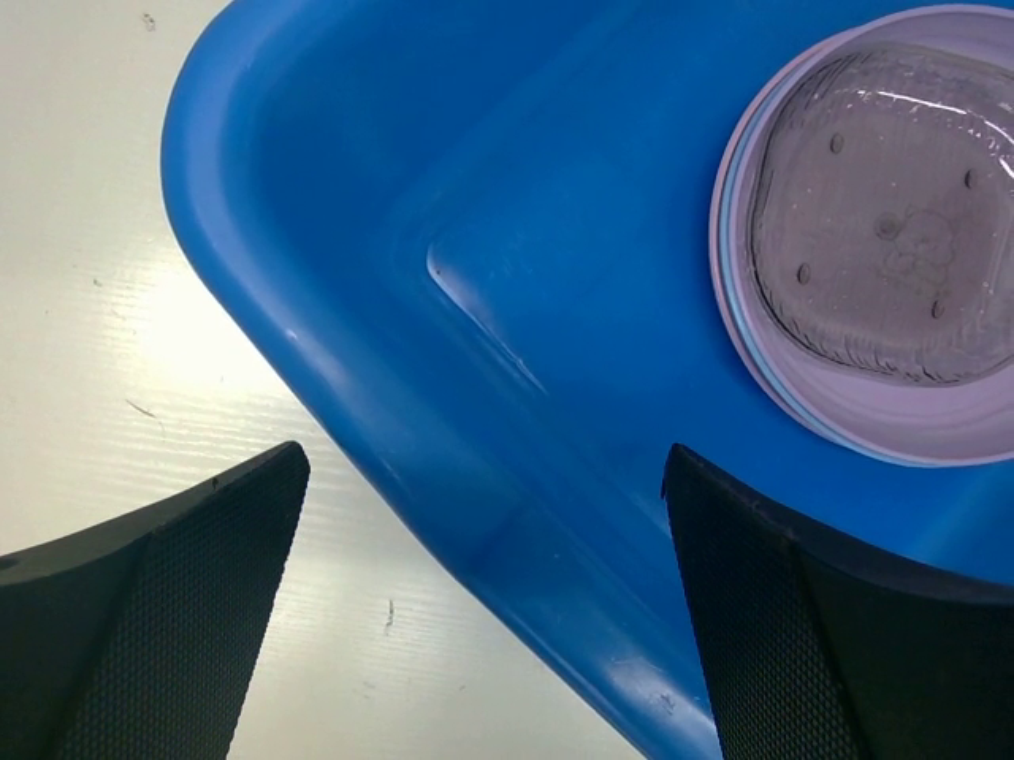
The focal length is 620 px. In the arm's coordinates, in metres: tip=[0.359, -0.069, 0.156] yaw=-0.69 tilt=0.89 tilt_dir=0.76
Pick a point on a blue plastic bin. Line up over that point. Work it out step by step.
Blue plastic bin: at (441, 198)
Going straight down, the gripper lands at: (480, 454)
Error right in the image ≈ -0.005 m
Error up in the image ≈ 0.101 m
Image right, in the arm's axes = (cos(yaw), sin(yaw)) = (cos(-0.69), sin(-0.69)) = (0.771, -0.637)
Image up, in the arm's axes = (-sin(yaw), cos(yaw)) = (0.637, 0.771)
Move = error right × image right + error up × image up = -0.005 × (0.771, -0.637) + 0.101 × (0.637, 0.771) = (0.060, 0.081) m
New position = tip + move = (0.359, -0.069) + (0.060, 0.081) = (0.419, 0.012) m
Length of the move = √(0.060² + 0.081²) = 0.101 m
Lined up before the move (within 0.02 m)? 0.101 ≥ 0.02, so no
